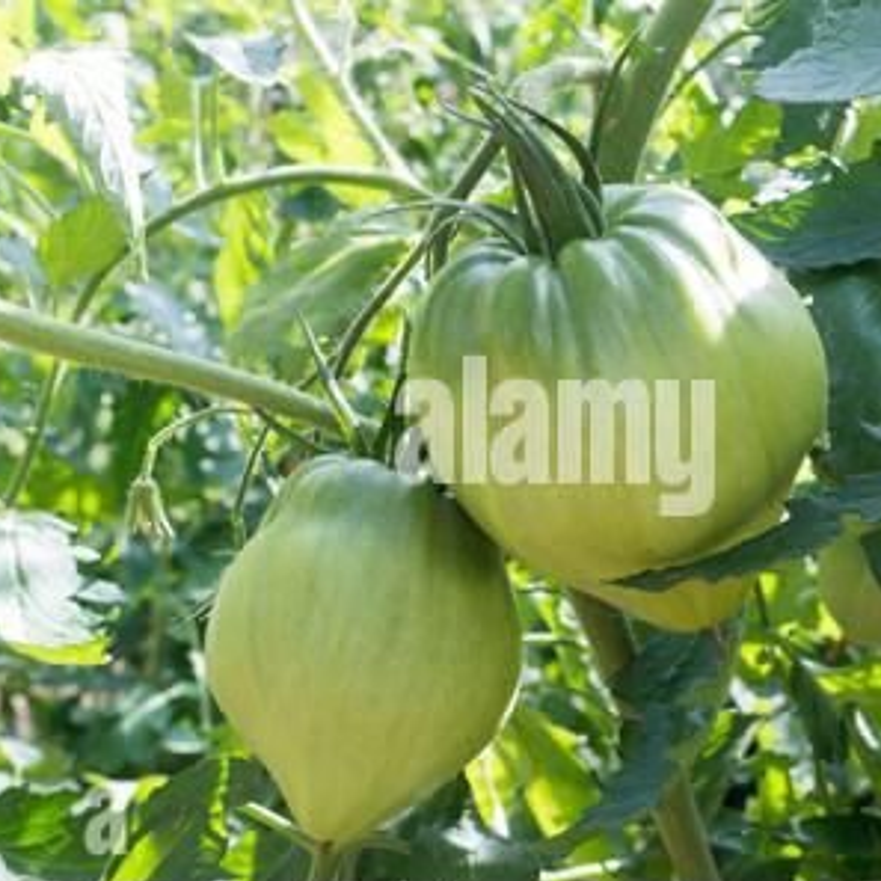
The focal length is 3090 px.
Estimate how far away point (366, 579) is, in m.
0.726
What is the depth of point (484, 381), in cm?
70.0
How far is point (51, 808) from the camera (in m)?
0.985
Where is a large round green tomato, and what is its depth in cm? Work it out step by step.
Position in the image: (618, 339)
Endpoints: (576, 241), (716, 621)
Span in the image = √((716 - 576)² + (621 - 241)²) = 405 px
Real span ≈ 9.1 cm
Distance from the camera = focal length · real span / span in the image = 3090 · 9.1 / 405 = 69.4 cm
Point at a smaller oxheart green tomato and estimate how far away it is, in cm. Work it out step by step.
Position in the image: (363, 645)
Endpoints: (351, 840), (372, 464)
Span in the image = √((372 - 351)² + (840 - 464)²) = 377 px
Real span ≈ 8.9 cm
Distance from the camera = focal length · real span / span in the image = 3090 · 8.9 / 377 = 72.9 cm
